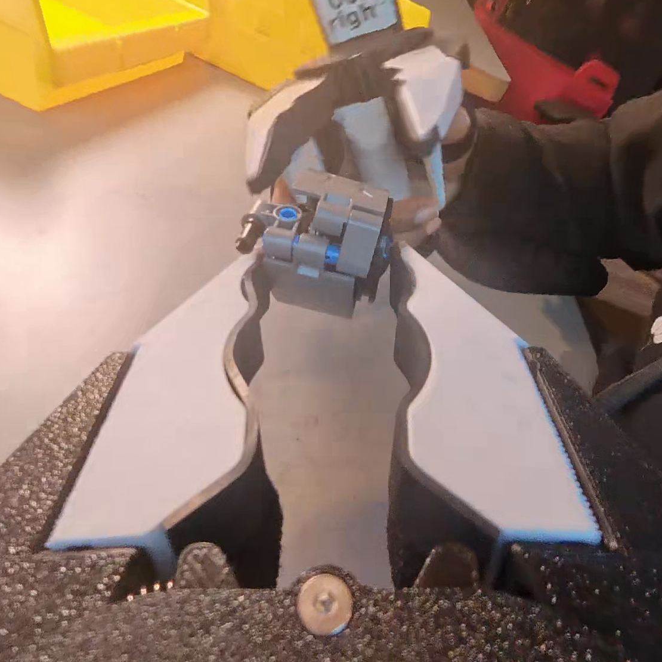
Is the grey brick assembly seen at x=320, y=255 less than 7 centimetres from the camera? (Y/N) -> N
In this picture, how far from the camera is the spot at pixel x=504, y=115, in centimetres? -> It's 33.3 centimetres away.
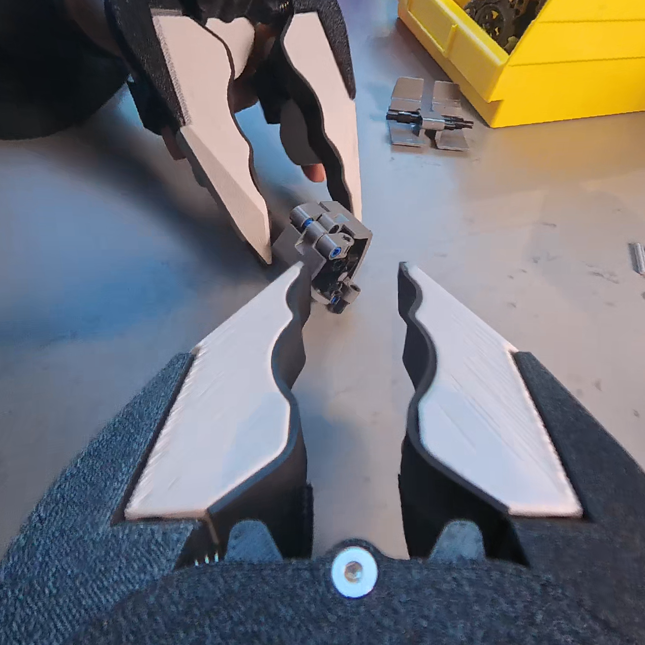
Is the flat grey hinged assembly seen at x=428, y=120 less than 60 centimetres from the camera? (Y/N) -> Y
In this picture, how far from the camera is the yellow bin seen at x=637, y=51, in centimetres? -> It's 26.3 centimetres away.
